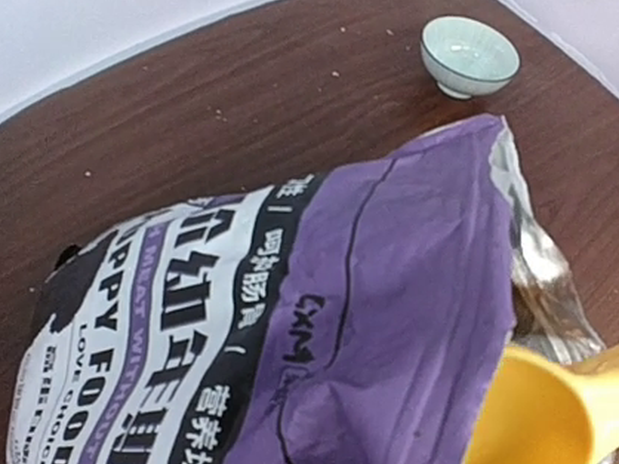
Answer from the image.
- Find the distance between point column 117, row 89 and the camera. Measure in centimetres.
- Around 50.7 centimetres.
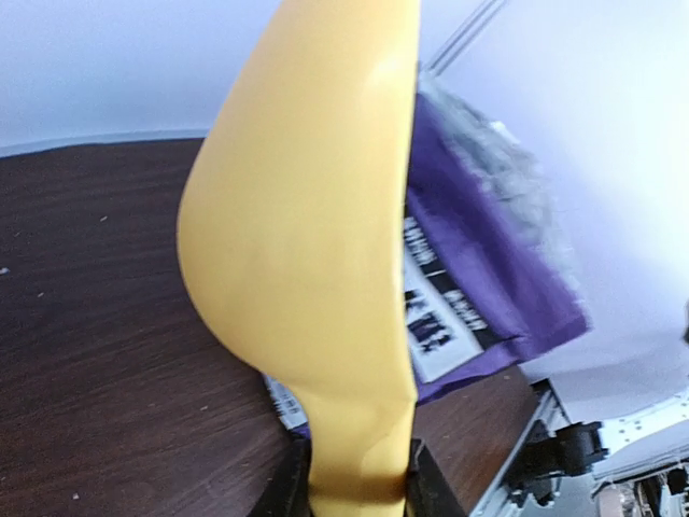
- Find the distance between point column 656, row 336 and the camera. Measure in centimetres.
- Around 53.7 centimetres.
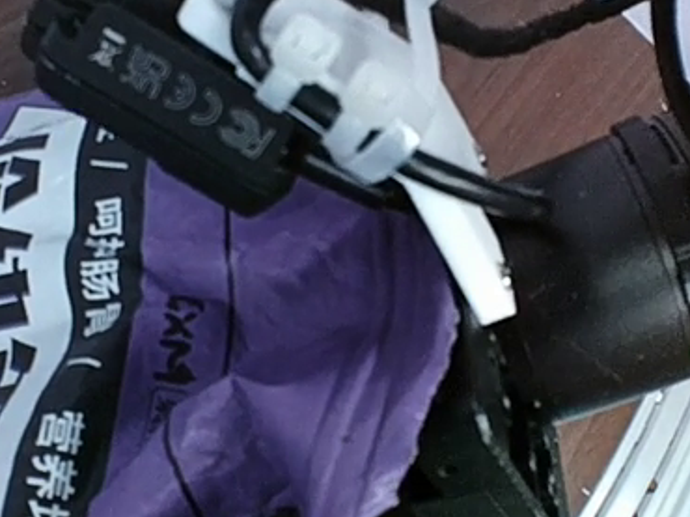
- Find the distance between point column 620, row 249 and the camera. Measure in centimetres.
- Around 10.6 centimetres.
